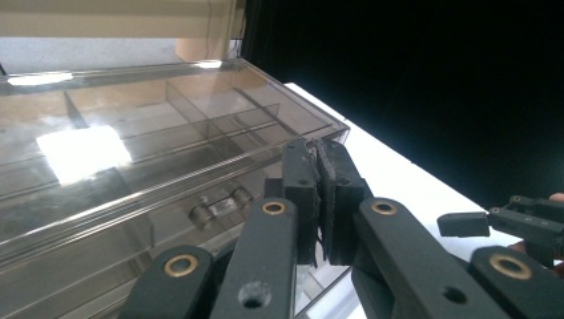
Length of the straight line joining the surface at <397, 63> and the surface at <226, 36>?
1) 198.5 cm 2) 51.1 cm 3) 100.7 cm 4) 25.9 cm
3) 100.7 cm
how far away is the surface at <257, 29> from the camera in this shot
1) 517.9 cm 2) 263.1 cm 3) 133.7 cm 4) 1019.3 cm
3) 133.7 cm
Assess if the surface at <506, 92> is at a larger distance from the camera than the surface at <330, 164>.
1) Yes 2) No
1) Yes
